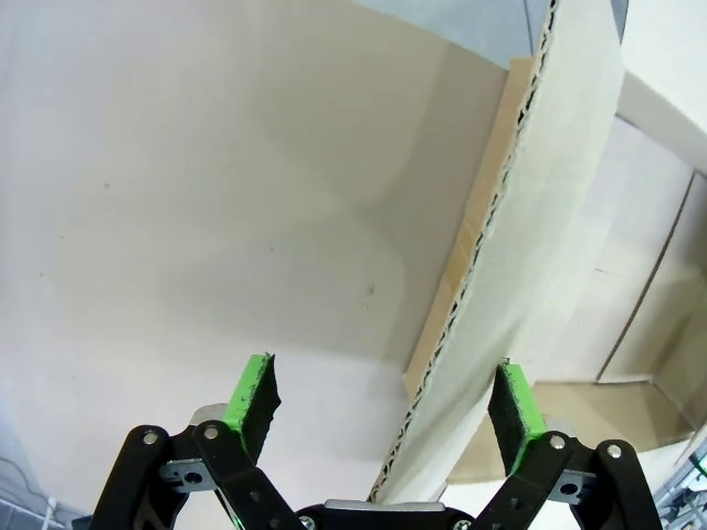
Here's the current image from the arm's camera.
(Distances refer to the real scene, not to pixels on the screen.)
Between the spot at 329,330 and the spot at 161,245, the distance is 5.3 in.
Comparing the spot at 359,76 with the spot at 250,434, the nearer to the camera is the spot at 250,434.
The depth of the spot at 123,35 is 7.1 in.
